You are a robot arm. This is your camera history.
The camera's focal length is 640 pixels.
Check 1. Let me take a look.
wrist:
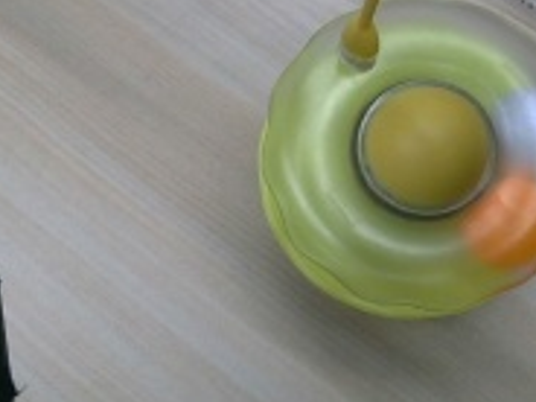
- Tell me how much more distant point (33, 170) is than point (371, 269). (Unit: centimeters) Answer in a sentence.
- Point (33, 170) sits deeper in the scene than point (371, 269), by 7.2 centimetres.
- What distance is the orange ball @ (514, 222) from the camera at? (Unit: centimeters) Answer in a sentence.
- The orange ball @ (514, 222) appears at a camera distance of 15.8 centimetres.
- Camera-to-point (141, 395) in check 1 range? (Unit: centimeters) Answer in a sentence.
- Looking through the camera, point (141, 395) in check 1 is about 21.5 centimetres away.
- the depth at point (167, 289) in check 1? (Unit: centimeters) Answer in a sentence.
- Measured from the camera, point (167, 289) in check 1 is 22.1 centimetres away.
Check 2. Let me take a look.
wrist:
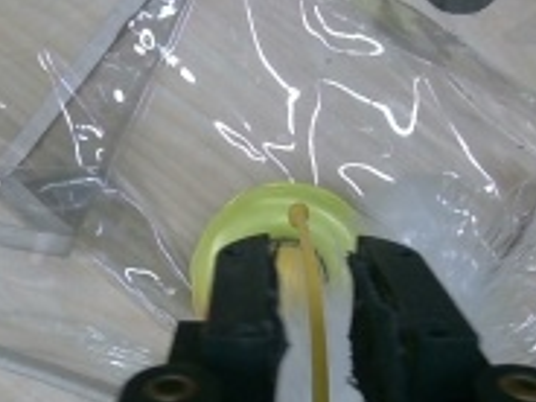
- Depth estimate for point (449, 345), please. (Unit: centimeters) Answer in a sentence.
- Along the camera's viewing axis, point (449, 345) is 7.6 centimetres out.
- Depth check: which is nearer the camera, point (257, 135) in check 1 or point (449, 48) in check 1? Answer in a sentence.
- In the comparison between point (257, 135) in check 1 and point (449, 48) in check 1, the closer to the camera is point (449, 48) in check 1.
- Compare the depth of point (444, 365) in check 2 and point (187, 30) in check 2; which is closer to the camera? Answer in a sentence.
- Between point (444, 365) in check 2 and point (187, 30) in check 2, the one more in the foreground is point (444, 365) in check 2.
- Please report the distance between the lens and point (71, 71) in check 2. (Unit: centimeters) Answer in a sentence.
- Relative to the camera, point (71, 71) in check 2 sits at a depth of 33.6 centimetres.
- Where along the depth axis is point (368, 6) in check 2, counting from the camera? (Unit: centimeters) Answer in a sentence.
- Relative to the camera, point (368, 6) in check 2 sits at a depth of 34.6 centimetres.
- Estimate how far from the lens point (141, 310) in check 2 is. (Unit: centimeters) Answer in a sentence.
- Along the camera's viewing axis, point (141, 310) in check 2 is 32.5 centimetres out.
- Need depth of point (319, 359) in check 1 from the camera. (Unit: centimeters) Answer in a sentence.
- The distance from the camera to point (319, 359) in check 1 is 21.1 centimetres.
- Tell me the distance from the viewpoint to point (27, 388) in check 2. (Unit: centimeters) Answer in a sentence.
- Point (27, 388) in check 2 has a depth from the camera of 31.9 centimetres.
